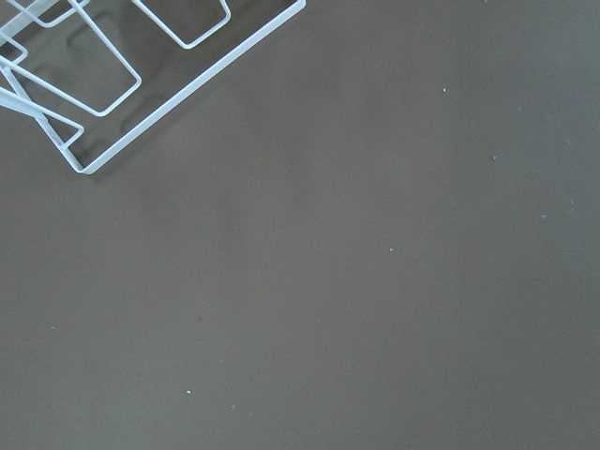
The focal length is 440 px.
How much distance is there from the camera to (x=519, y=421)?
0.349 m

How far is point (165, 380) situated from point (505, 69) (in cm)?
37.0

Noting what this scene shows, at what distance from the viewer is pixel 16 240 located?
360 mm

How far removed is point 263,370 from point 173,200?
0.515 ft

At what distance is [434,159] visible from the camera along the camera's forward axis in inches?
13.61

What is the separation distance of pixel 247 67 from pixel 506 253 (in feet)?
0.833

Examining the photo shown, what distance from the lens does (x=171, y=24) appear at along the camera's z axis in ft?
1.150

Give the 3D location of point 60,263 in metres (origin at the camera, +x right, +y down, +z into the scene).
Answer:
(-0.198, 0.030, 0.359)

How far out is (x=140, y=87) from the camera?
13.88 inches

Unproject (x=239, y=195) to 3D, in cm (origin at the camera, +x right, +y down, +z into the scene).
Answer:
(-4.9, -2.6, 35.2)

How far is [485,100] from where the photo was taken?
1.126 feet

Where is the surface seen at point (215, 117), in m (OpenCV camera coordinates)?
(-0.069, -0.089, 0.351)

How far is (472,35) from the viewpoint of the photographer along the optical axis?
342 mm

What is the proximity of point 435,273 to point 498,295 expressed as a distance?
5.3cm

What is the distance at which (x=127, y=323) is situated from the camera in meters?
0.359

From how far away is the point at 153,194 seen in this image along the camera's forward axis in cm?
35.5

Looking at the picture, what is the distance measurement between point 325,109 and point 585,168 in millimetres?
209

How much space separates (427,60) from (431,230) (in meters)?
0.134
